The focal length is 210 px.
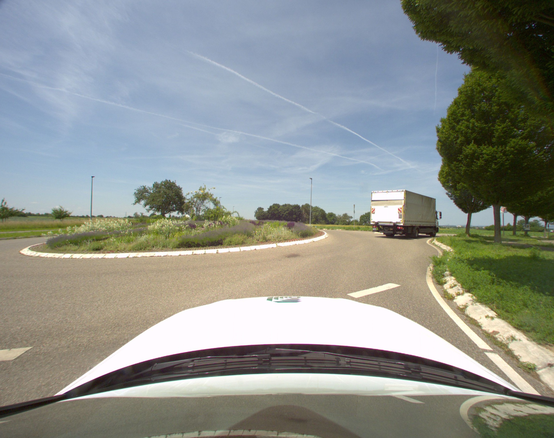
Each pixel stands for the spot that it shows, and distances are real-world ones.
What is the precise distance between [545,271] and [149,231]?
1525 cm

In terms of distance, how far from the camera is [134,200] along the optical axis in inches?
2123

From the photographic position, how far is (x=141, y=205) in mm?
56401

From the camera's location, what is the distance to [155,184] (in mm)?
56448

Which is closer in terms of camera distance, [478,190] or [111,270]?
[111,270]

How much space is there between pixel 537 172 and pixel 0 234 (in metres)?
40.4

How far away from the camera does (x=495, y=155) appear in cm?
872

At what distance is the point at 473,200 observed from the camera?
17066mm

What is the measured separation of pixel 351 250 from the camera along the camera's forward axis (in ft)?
32.5

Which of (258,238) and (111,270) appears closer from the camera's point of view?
(111,270)

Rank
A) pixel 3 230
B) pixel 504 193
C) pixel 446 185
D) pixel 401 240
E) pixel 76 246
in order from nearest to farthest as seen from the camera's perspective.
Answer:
1. pixel 504 193
2. pixel 76 246
3. pixel 401 240
4. pixel 446 185
5. pixel 3 230

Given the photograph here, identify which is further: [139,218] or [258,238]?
[139,218]

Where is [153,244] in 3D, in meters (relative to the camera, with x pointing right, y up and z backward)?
(-6.17, -1.29, -10.03)

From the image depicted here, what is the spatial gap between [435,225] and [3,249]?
32.0 m

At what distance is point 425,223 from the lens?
57.4 ft

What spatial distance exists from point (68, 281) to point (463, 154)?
50.6 ft

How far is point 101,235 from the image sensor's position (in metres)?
11.2

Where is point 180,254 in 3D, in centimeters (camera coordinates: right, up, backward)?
(-428, -153, -883)

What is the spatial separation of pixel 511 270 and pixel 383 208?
11637 millimetres

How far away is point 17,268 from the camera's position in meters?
6.83

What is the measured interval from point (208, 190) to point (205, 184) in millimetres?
780

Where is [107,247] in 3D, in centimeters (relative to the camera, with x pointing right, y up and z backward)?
(-822, -139, -982)

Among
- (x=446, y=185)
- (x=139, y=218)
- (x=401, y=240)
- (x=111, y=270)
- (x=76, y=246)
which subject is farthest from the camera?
(x=139, y=218)
